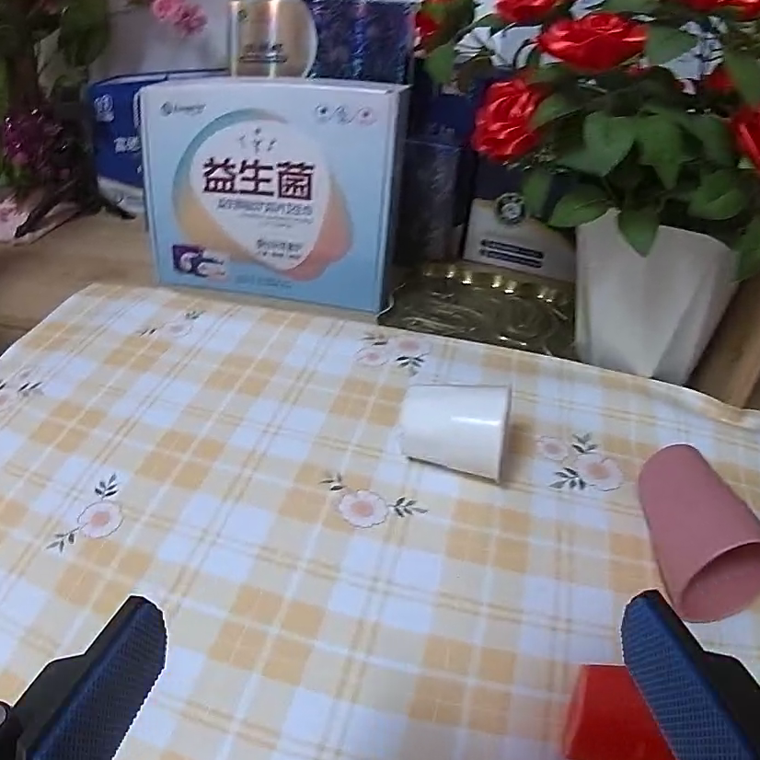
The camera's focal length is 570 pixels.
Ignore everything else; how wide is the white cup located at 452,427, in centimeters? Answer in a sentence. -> I'd say 6.8 centimeters.
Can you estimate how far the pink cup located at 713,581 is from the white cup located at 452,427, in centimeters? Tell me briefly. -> Approximately 20.0 centimeters.
